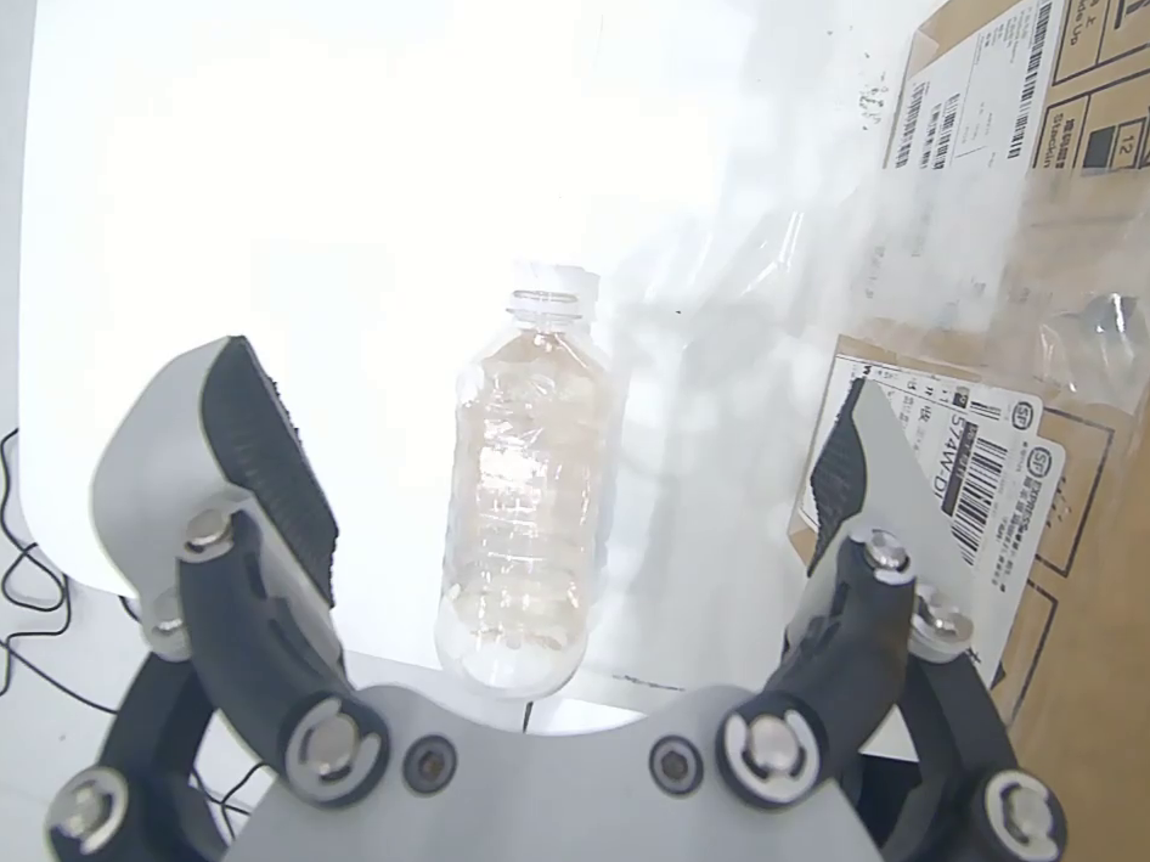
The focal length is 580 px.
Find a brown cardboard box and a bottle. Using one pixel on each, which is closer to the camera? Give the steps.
Brown cardboard box: pixel (1140, 726), depth ≈ 9.7 cm
Bottle: pixel (535, 415), depth ≈ 26.2 cm
Compare the depths: 9.7 < 26.2
Answer: brown cardboard box
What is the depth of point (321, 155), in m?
0.269
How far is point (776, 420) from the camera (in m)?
0.276
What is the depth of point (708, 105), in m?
0.254
